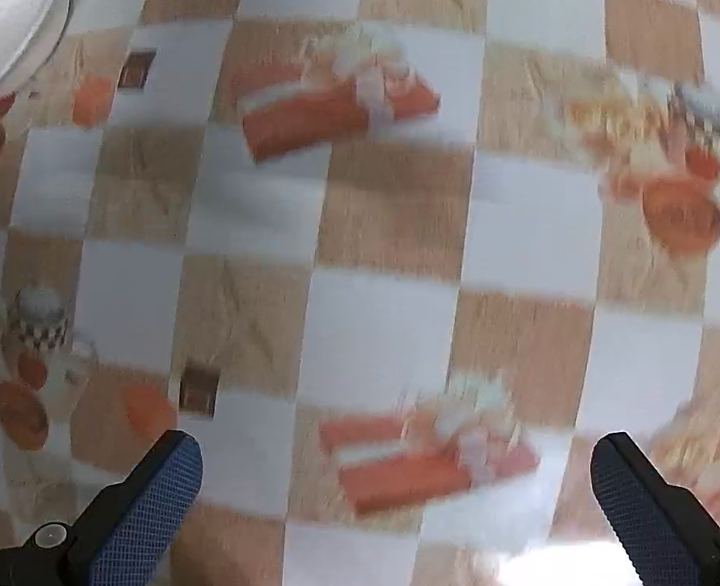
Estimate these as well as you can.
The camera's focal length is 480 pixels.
Operator: Between the point at (138, 16) and the point at (475, 145), how far is it, in inches?
Robot: 8.5in.
Operator: Distance of the point at (127, 457) relative to the point at (516, 145), in inches?
Robot: 10.2in.
Operator: At what distance from the camera does the point at (634, 16) appear, in inches?
Robot: 8.8in.
Operator: How far away does the point at (599, 556) sit from the point where this was shot, in inches?
Robot: 8.6in.
Operator: how far away is the point at (138, 16) from the camera in this shot
Report lengths in inches.
Robot: 9.1in.
Operator: What's the range from the camera to the point at (475, 145), in inches?
Robot: 8.8in.
Operator: i need the depth for the point at (602, 411)
Report lengths in inches.
Robot: 8.5in.
